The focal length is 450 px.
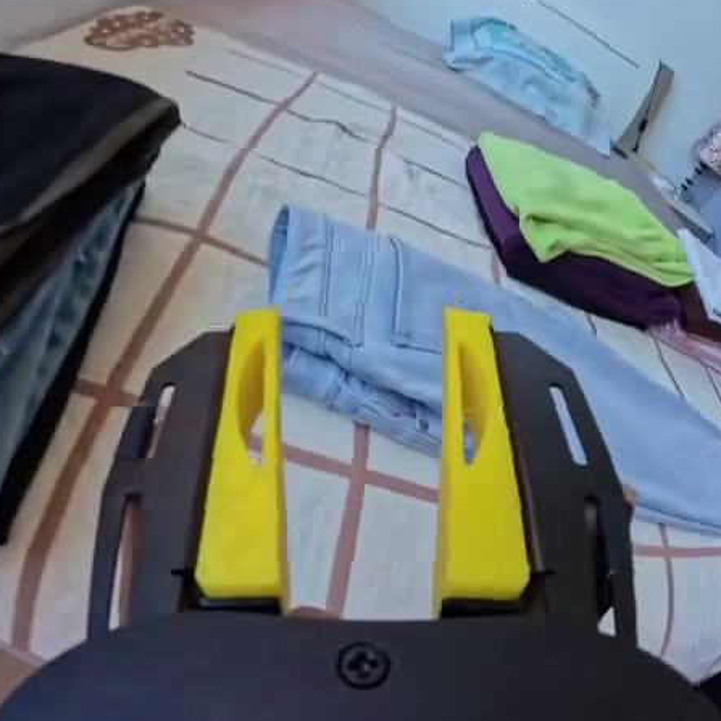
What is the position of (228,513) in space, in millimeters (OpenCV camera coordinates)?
(-23, 27, 74)

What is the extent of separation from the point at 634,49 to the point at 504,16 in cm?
85.9

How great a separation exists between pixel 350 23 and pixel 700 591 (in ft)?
6.921

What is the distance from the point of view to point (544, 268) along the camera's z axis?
705 millimetres

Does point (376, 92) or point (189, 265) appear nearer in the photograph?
point (189, 265)

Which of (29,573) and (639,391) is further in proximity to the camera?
(639,391)

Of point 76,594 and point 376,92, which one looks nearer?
point 76,594

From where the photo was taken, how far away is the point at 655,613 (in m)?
0.412

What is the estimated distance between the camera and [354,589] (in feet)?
1.101

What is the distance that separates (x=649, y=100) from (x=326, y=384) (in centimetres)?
306.3

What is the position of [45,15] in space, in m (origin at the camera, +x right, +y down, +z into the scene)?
(-0.737, -0.789, 0.684)

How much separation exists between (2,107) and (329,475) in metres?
0.426

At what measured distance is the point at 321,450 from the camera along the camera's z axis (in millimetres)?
390

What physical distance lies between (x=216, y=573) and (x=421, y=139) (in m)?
1.055

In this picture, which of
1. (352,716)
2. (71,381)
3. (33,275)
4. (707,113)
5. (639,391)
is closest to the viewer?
(352,716)

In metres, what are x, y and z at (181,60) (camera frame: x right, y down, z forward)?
(-0.373, -0.619, 0.757)

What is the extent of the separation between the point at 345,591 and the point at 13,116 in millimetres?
467

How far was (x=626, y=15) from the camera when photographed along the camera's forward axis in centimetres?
186.2

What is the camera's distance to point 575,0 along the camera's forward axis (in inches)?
73.29

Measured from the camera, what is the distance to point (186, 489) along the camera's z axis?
0.249ft

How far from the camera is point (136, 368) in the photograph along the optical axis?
0.355 m

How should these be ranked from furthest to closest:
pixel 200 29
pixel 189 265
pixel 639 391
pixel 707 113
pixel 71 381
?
pixel 707 113 > pixel 200 29 > pixel 639 391 > pixel 189 265 > pixel 71 381

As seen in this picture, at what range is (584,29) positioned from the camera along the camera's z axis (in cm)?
196.5
